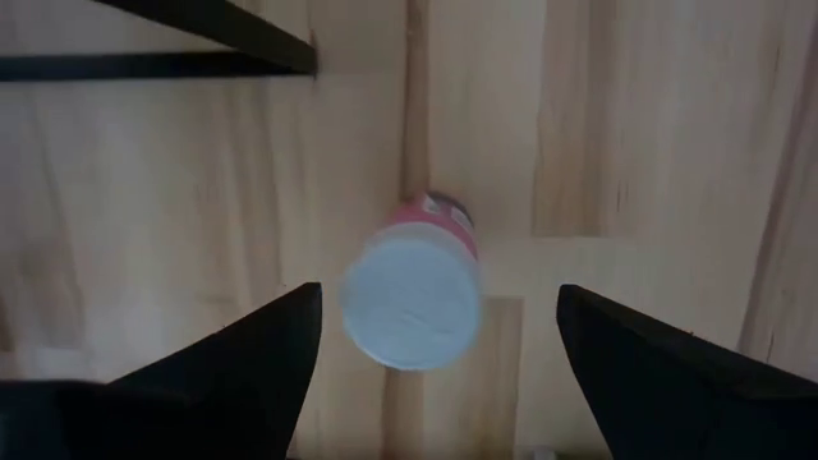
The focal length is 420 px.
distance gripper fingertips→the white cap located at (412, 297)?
That's about 0.012 m.
